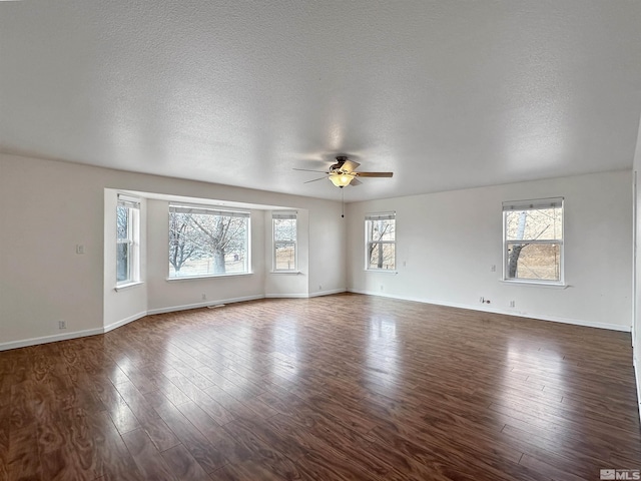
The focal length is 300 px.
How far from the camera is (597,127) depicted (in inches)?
114

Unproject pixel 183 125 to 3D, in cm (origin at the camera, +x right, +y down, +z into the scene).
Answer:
(-129, -108, 283)

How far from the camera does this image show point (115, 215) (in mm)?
4812

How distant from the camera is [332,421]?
2.28 m

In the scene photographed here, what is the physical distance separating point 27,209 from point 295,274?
15.9 ft

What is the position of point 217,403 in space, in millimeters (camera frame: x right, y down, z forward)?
(-865, 1371, 2531)

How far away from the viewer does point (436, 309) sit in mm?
6066

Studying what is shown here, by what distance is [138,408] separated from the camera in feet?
8.03

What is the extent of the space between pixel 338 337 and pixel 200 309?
326 centimetres

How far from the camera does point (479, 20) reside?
147cm

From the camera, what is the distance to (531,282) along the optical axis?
5336mm

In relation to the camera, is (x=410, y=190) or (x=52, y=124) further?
(x=410, y=190)

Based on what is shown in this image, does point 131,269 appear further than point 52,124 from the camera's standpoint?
Yes

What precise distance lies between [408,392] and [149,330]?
3.95 m

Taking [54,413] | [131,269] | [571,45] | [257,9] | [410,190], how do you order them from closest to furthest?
[257,9] < [571,45] < [54,413] < [131,269] < [410,190]

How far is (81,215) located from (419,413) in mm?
4868

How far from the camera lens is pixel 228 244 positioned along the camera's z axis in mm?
6844

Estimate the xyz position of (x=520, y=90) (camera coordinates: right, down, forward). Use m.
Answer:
(1.44, -1.08, 2.17)

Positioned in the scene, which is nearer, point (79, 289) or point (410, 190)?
point (79, 289)

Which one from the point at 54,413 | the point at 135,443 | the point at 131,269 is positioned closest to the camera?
the point at 135,443

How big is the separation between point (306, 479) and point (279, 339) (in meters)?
2.56

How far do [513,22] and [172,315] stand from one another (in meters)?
6.11

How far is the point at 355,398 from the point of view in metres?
2.61
